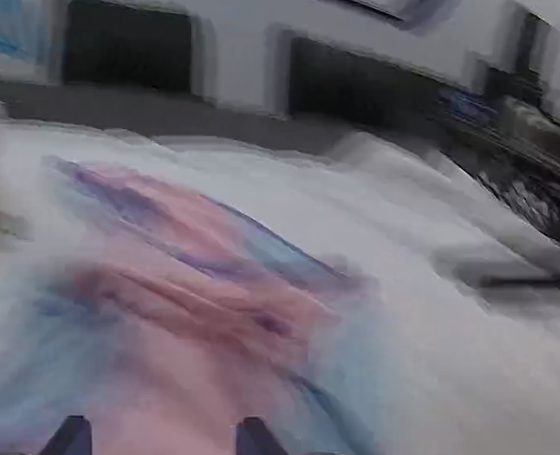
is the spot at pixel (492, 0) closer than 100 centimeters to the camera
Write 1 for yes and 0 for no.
0

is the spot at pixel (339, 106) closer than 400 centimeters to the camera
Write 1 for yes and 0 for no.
1

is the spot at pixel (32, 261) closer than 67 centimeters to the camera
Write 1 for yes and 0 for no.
1

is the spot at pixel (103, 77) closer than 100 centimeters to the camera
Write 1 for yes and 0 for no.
0

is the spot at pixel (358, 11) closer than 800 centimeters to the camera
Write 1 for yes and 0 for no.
1

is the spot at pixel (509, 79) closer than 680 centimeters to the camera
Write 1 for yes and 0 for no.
1

